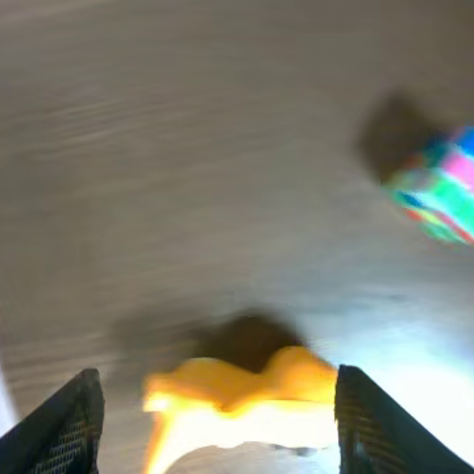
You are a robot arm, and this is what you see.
Prompt: Which way could the cube at (462, 188) slide in the image and risk hitting the yellow toy, left or right?
Response: Left

Prompt: Which of the cube at (462, 188) or the yellow toy would come nearer the other if slid leftward in the camera's view?
Response: The cube

